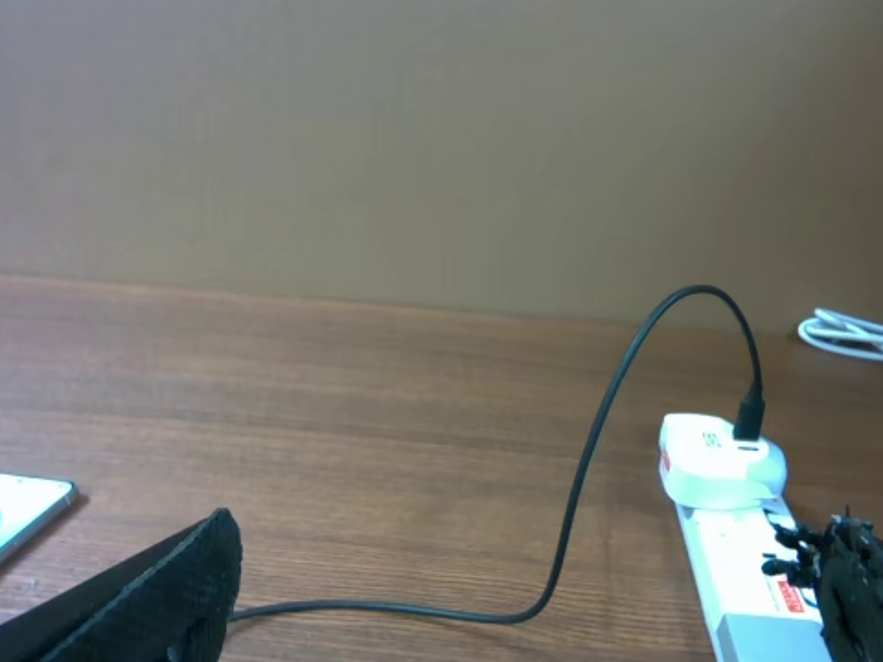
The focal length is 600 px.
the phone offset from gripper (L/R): Left 11.3 inches.
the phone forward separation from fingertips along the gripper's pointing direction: 7.0 inches.
